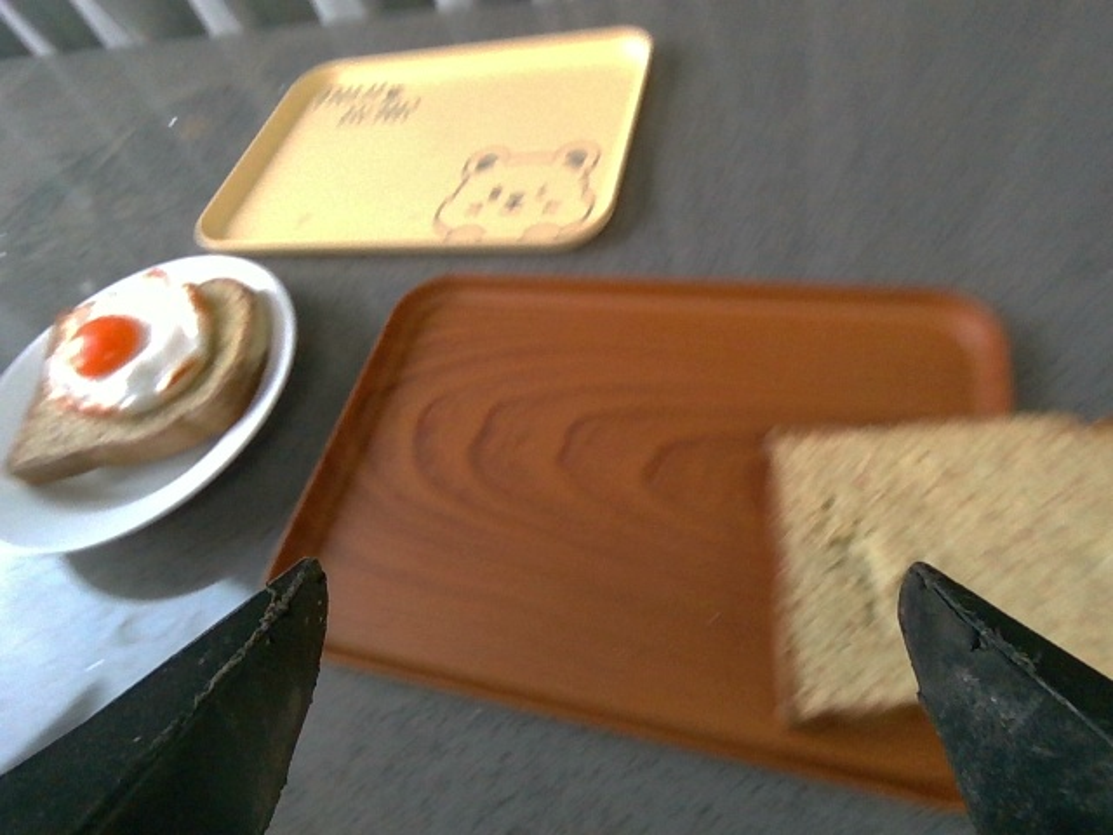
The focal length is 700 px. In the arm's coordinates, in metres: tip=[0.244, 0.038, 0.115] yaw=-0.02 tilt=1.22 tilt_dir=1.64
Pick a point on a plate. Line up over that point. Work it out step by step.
Plate: pixel (531, 514)
Going straight down, the gripper lands at: (695, 812)
Gap right in the picture ≈ -0.059 m
Gap up in the picture ≈ 0.118 m
Picture right, in the arm's axes = (cos(yaw), sin(yaw)) = (cos(-0.02), sin(-0.02)) = (1.000, -0.020)
Picture up, in the arm's axes = (-sin(yaw), cos(yaw)) = (0.020, 1.000)
Move = gap right × picture right + gap up × picture up = -0.059 × (1.000, -0.020) + 0.118 × (0.020, 1.000) = (-0.057, 0.119) m
Target = tip + move = (0.244, 0.038) + (-0.057, 0.119) = (0.187, 0.157) m
Distance to move = √((-0.057)² + 0.119²) = 0.132 m
Lined up before the move (within 0.02 m)? 0.132 ≥ 0.02, so no
